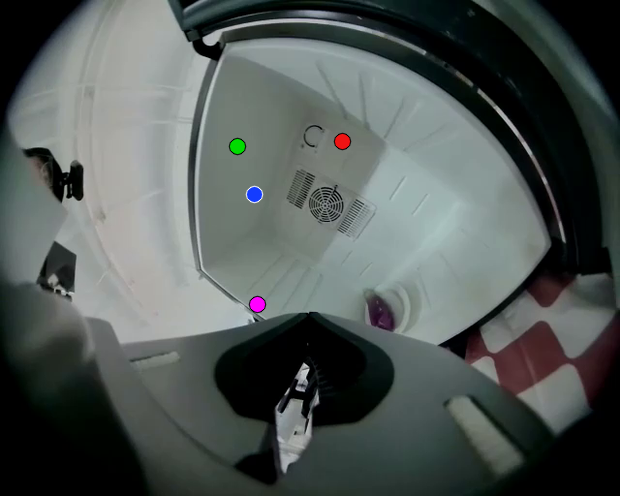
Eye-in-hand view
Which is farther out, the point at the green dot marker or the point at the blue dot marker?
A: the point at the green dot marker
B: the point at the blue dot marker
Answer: B: the point at the blue dot marker
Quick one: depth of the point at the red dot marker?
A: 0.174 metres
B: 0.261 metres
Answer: B: 0.261 metres
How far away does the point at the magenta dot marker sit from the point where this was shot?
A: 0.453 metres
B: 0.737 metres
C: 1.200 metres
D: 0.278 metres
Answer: D: 0.278 metres
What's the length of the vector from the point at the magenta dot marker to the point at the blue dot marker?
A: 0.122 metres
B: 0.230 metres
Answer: B: 0.230 metres
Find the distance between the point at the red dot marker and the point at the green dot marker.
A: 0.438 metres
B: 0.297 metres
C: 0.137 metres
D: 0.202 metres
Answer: D: 0.202 metres
